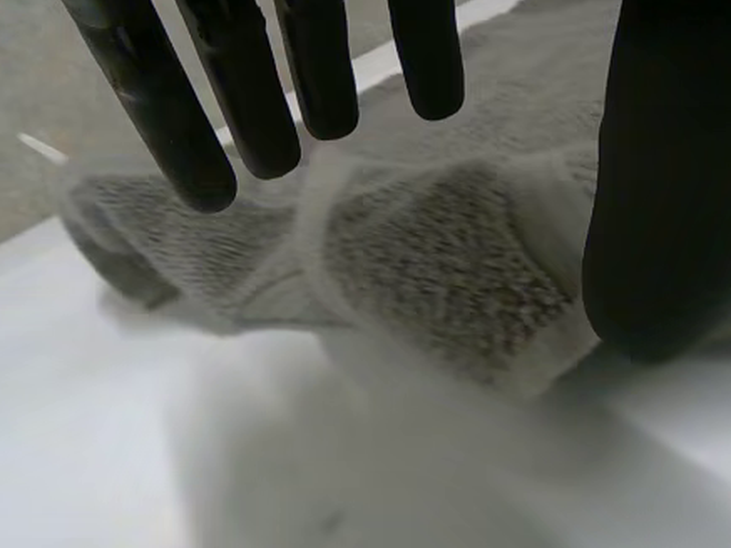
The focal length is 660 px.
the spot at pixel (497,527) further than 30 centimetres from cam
no
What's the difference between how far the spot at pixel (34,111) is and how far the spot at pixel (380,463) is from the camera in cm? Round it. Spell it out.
forty-seven centimetres
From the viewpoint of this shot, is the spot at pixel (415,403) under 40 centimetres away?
yes
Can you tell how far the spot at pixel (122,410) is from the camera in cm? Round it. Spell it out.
twenty-four centimetres
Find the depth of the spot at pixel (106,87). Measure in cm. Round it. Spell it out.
sixty-five centimetres
